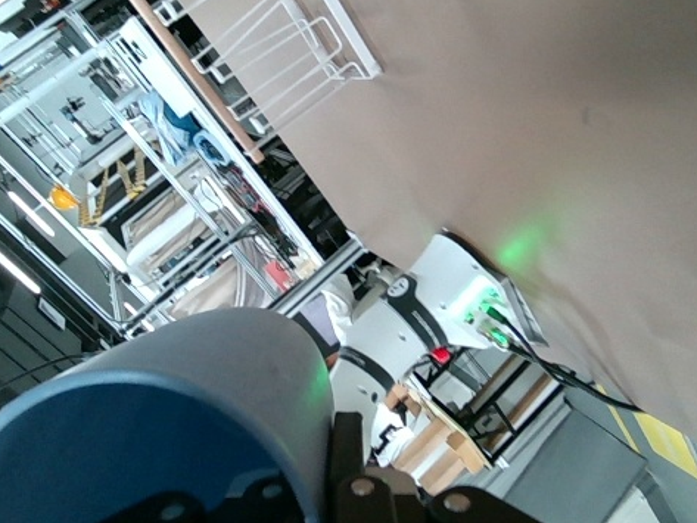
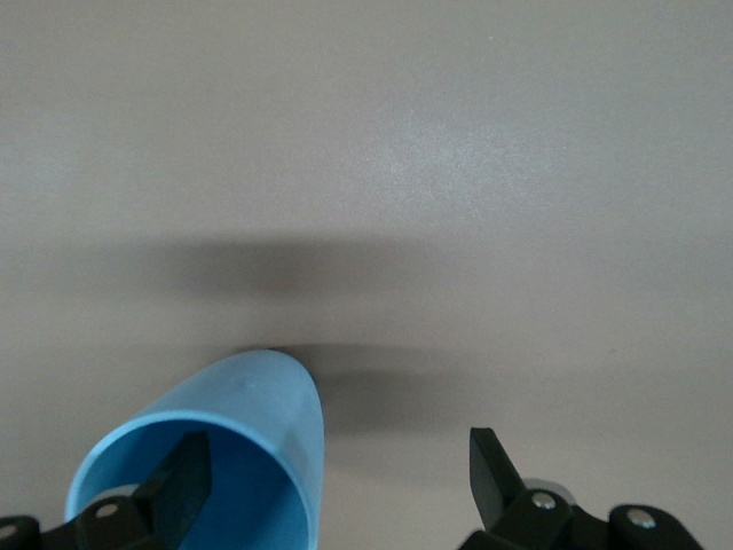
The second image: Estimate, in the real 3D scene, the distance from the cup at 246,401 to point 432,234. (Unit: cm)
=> About 12.0 cm
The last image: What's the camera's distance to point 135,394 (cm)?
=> About 23.7 cm
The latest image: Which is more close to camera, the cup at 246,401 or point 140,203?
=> The cup at 246,401
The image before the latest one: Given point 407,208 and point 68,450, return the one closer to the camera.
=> Point 68,450
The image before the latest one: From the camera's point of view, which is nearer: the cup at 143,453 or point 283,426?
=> Point 283,426
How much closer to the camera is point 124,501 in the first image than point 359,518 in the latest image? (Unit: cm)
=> 6.9 cm
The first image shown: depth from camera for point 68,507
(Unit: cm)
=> About 15.8 cm
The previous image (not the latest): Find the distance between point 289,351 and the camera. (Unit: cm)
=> About 15.8 cm
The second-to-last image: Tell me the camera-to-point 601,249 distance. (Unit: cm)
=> About 59.9 cm
